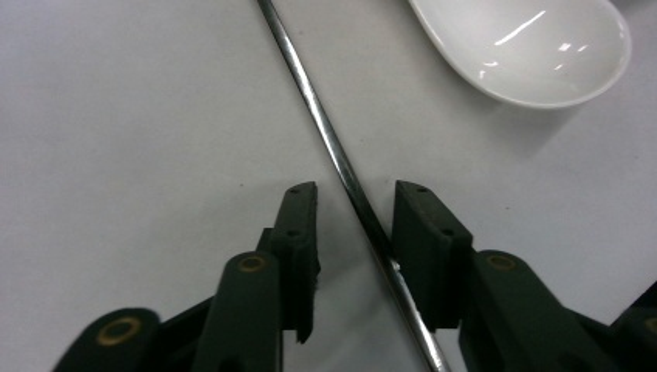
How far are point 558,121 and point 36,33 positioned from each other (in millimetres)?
175

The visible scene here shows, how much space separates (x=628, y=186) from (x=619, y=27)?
0.176 ft

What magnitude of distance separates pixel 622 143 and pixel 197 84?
145 millimetres

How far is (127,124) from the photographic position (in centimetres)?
10.8

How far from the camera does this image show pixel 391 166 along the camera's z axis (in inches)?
4.40

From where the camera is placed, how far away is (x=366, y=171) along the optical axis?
11.1cm

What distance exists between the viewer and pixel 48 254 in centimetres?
10.7

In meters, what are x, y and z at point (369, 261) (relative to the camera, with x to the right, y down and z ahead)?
(0.014, 0.025, 0.111)

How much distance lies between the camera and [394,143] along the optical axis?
11.2 cm

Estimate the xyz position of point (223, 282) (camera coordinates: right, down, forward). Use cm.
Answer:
(-1.9, 1.8, 6.2)

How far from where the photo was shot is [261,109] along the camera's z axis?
110 millimetres

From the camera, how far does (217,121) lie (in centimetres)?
11.0

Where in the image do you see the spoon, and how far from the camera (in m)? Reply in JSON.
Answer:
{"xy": [533, 51], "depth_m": 0.113}

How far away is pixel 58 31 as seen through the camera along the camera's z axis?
4.23 inches

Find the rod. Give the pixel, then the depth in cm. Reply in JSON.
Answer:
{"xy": [352, 192], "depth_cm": 11.1}

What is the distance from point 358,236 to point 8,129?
11.7 cm
